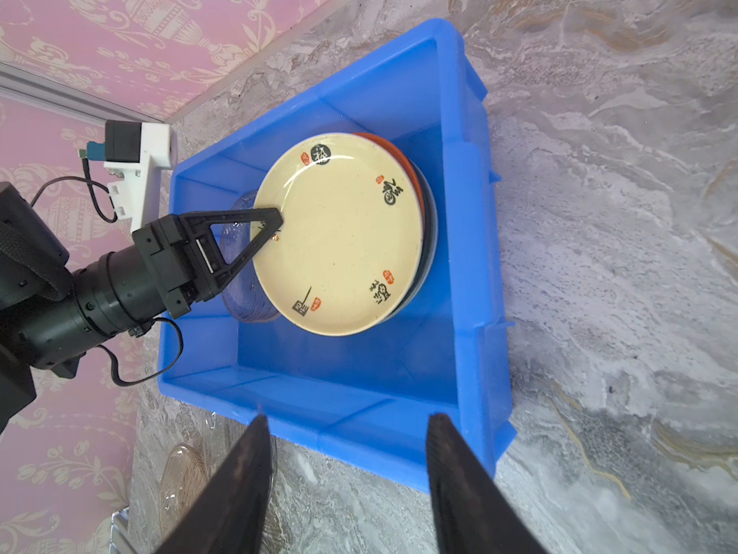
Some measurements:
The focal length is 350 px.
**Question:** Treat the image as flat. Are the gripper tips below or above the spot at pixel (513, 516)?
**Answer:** above

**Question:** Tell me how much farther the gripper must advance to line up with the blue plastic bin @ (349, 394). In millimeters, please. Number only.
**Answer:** 154

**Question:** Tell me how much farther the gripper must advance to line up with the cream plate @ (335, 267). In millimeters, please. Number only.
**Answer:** 198

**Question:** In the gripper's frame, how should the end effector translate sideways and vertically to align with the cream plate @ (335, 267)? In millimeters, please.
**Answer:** 10 left and 70 down

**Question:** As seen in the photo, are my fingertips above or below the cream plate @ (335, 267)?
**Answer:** below

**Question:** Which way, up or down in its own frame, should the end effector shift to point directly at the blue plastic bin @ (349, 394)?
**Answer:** down

